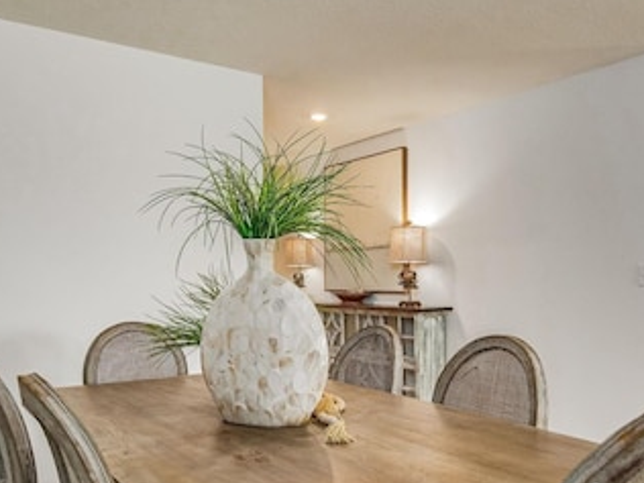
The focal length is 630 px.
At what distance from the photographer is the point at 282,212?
170 cm

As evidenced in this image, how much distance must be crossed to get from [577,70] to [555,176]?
0.68 meters

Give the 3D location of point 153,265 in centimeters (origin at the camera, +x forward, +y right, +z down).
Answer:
(378, -96, 16)

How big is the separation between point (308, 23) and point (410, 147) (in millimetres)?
2304

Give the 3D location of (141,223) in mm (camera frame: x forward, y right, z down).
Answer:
(3769, -1012, -90)

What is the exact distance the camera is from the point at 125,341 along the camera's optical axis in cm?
264

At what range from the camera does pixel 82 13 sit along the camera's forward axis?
333 cm

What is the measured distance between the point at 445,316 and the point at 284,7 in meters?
2.75

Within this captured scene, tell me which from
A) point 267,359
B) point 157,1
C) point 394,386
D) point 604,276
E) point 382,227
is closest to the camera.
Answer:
point 267,359

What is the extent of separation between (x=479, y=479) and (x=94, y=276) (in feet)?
9.52

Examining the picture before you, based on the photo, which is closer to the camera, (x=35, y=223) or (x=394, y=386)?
(x=394, y=386)

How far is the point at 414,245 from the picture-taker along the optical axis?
5.05m

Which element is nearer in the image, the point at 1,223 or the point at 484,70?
the point at 1,223

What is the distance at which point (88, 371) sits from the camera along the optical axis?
2541 mm

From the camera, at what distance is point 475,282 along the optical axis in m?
4.72

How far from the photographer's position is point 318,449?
140cm

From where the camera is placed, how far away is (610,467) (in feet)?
2.15

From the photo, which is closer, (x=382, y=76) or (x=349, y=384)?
(x=349, y=384)

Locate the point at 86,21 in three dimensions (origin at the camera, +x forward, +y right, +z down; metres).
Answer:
(3.43, -1.16, -1.09)

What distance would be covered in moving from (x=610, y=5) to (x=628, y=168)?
108 centimetres

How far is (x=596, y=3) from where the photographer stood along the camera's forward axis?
2.99m

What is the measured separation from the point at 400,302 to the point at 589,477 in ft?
15.5

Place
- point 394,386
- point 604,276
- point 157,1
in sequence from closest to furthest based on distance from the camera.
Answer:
point 394,386
point 157,1
point 604,276
